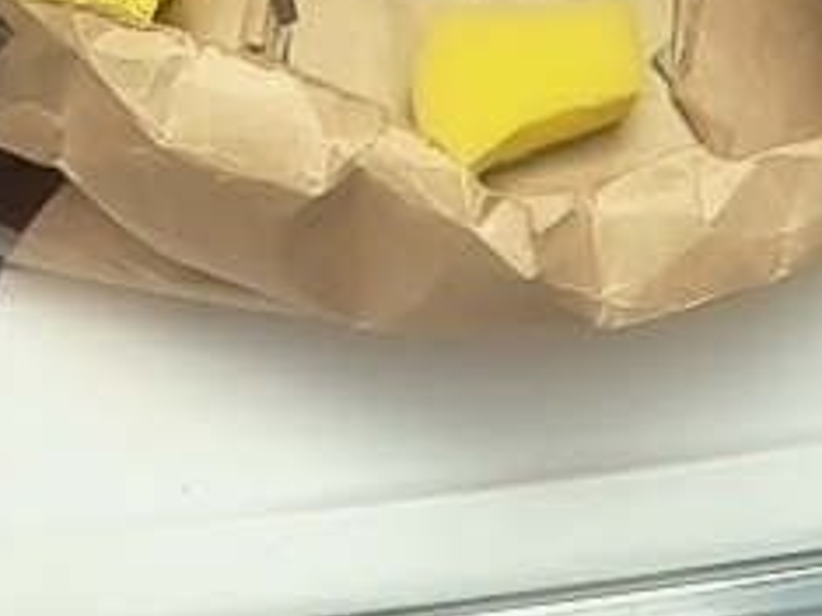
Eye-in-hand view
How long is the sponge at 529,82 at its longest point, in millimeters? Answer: 54
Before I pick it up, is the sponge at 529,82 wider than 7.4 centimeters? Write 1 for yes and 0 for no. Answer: 0
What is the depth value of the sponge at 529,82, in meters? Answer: 0.27
